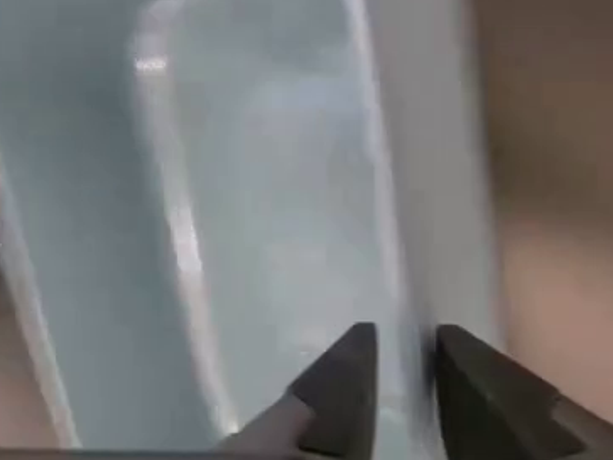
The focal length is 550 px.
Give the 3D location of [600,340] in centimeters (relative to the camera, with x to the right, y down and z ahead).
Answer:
(13.5, 5.1, 23.7)

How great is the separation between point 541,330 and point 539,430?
7.96 inches

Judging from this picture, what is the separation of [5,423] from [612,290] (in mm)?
354

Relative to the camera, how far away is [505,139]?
23.5cm

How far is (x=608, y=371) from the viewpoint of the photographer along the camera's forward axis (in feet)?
0.779

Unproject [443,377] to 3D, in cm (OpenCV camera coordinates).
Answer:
(2.4, 2.6, 9.2)

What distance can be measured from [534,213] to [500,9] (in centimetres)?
8.8

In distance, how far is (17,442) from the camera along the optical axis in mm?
348

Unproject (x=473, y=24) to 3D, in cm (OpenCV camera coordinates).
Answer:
(7.2, -8.8, 23.1)

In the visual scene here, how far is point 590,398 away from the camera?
0.242m

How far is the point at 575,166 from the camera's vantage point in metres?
0.228

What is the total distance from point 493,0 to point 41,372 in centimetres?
31.3

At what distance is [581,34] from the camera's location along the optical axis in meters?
0.219

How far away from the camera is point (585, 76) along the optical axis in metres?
0.222

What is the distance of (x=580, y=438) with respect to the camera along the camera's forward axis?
58 millimetres

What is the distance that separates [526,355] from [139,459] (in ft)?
0.802

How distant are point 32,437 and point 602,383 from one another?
0.327 m

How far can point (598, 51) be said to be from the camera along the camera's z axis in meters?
0.218
